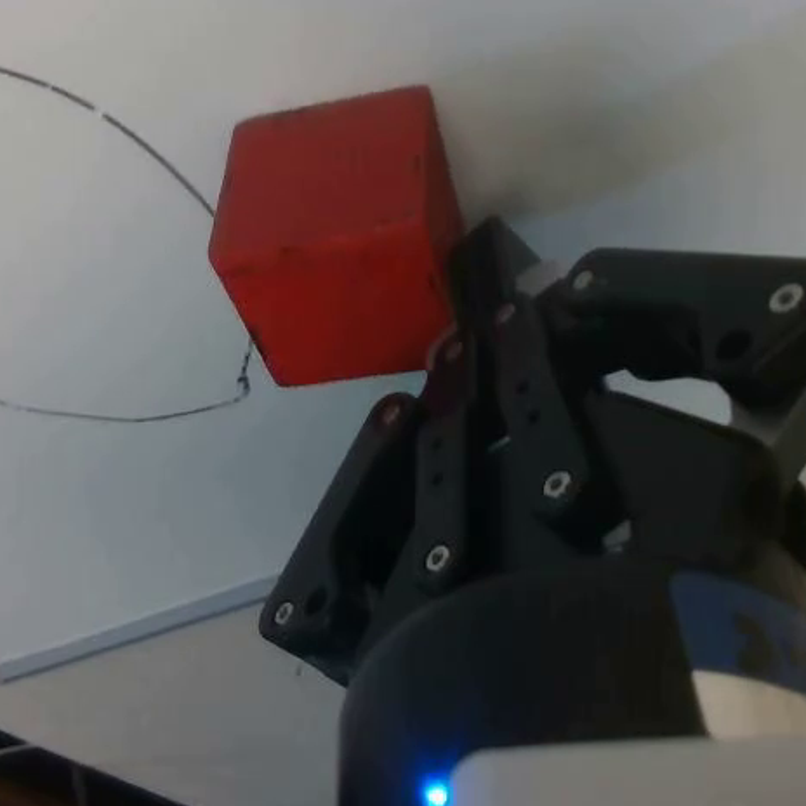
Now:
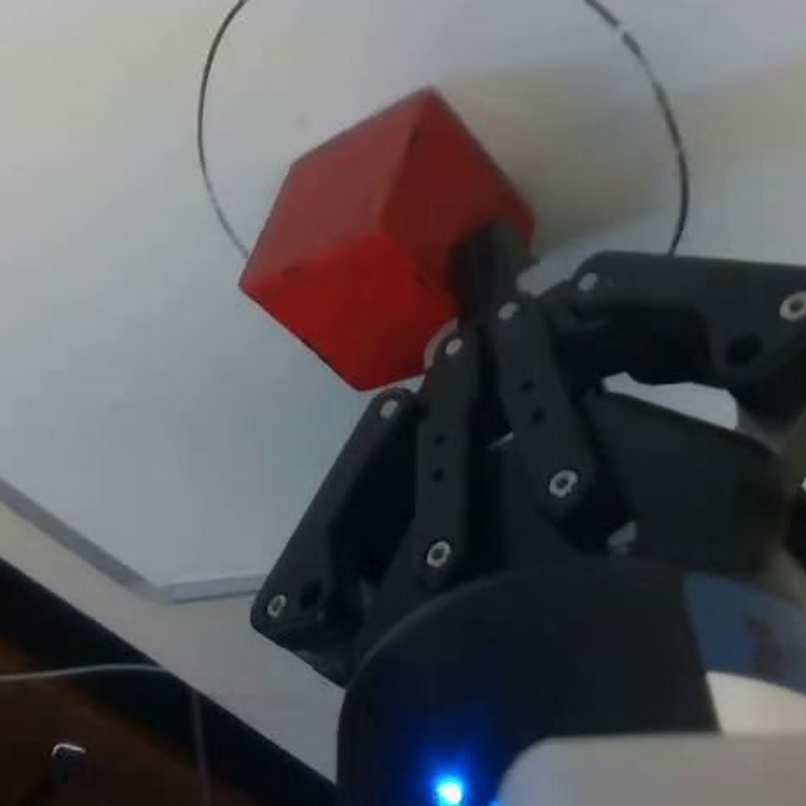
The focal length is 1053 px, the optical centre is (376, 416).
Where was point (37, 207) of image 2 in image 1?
out of view
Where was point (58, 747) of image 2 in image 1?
out of view
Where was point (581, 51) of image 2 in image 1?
[78, 136]
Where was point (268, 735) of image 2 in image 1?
[162, 793]
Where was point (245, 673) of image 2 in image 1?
[109, 737]
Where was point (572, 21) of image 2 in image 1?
[56, 112]
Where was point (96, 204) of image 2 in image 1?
out of view
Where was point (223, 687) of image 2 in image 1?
[96, 754]
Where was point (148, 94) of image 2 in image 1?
out of view
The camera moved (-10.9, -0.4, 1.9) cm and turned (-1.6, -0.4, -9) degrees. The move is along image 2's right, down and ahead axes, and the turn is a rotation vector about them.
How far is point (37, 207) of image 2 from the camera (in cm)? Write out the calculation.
Same point in image 1: out of view, so can't triangulate
Depth ≈ 32.8 cm
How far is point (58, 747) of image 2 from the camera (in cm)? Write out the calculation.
Same point in image 1: out of view, so can't triangulate
Depth ≈ 94.2 cm
